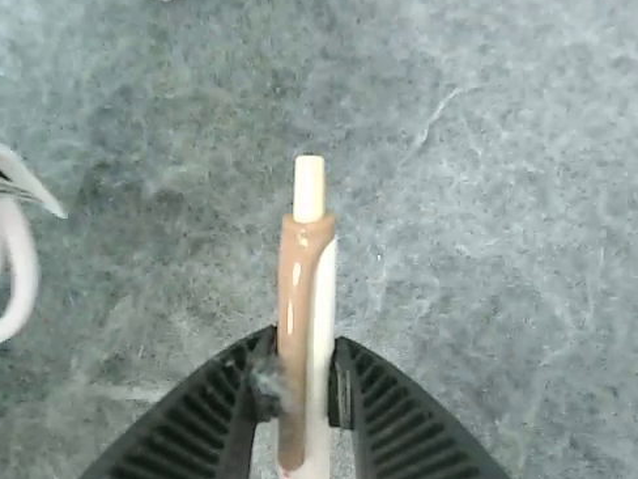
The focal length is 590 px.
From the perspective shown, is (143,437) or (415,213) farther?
(415,213)

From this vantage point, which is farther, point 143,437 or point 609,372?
point 609,372

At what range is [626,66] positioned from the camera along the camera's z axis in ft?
0.821

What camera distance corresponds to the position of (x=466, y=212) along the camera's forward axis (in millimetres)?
230

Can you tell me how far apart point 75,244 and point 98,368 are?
0.045 metres

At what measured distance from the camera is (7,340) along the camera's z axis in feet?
0.680

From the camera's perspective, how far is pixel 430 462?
9.3cm

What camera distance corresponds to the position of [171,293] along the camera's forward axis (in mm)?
215

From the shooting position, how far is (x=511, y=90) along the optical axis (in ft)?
0.796

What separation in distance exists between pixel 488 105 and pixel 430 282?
0.078 meters

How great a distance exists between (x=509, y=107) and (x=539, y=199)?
0.040m

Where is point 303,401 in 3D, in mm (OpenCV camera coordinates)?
(-3, 34, 122)

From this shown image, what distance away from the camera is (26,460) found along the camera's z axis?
20.0 centimetres

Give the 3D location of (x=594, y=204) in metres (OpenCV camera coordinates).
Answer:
(0.112, -0.014, 0.236)

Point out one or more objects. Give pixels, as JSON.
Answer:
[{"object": "brown pen", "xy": [305, 282]}]

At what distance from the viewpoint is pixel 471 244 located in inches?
8.97
